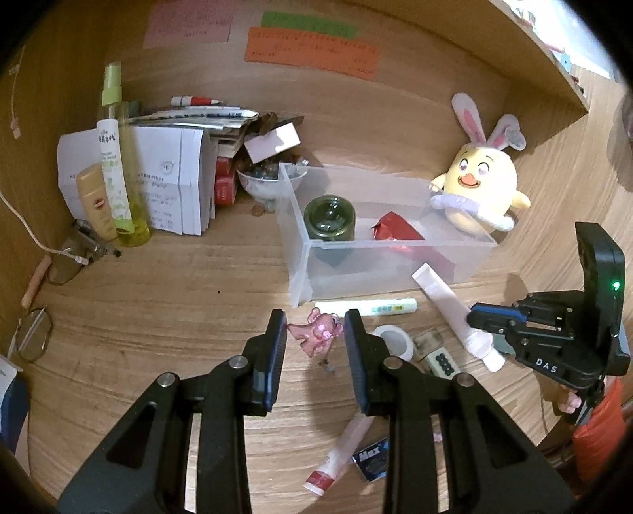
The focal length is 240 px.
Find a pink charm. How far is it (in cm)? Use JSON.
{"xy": [315, 336], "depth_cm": 12.2}
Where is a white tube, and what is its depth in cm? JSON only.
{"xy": [478, 341], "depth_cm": 19.7}
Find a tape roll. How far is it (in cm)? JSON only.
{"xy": [398, 341], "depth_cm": 18.9}
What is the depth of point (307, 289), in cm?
21.4
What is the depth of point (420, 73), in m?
0.308
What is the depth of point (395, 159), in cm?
42.2
